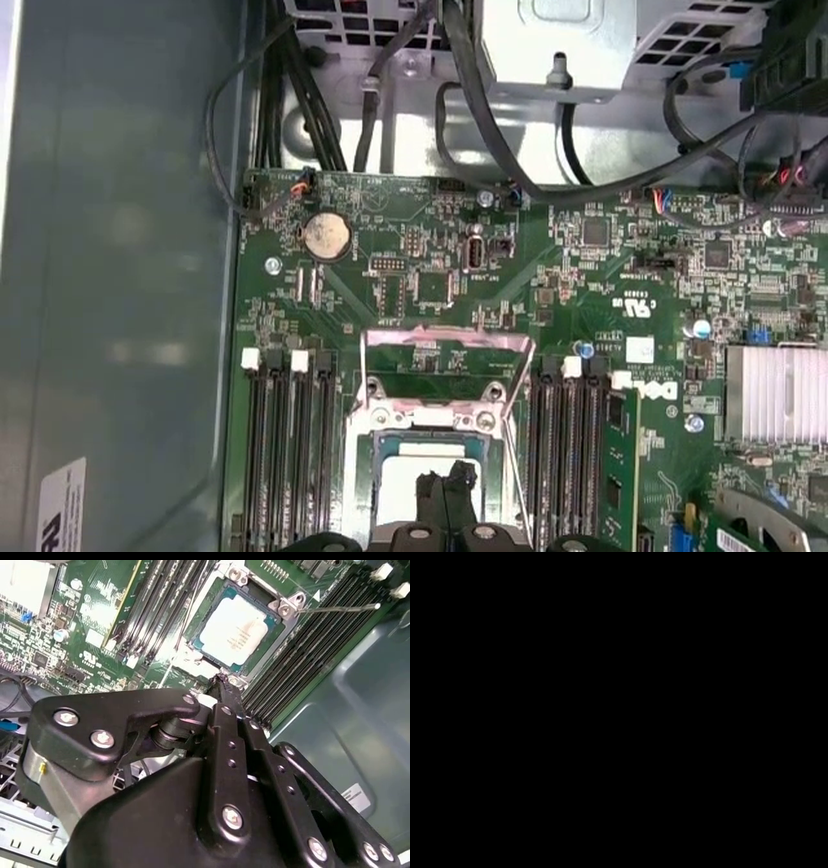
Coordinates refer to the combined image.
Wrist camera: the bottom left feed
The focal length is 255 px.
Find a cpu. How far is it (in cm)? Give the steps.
Position in the image: (238, 630)
Edge pixels: (216, 657), (252, 605)
Size in pixels = √((252 − 216)² + (657 − 605)²) = 63 px
True size ≈ 4.9 cm
Distance = focal length × true size / size in pixels = 255 × 4.9 / 63 = 19.8 cm
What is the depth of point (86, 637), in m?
0.22
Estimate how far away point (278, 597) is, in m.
0.19
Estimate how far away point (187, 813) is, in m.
0.07
